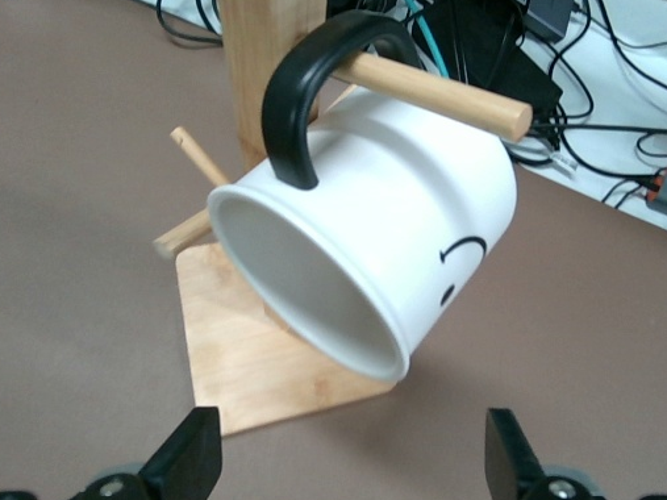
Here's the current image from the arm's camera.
How far left or right should I steer the arm to line up with the cup?

0.3 cm right.

How far above or below the gripper's pointing line is the cup in the wrist camera image?

6.9 cm up.

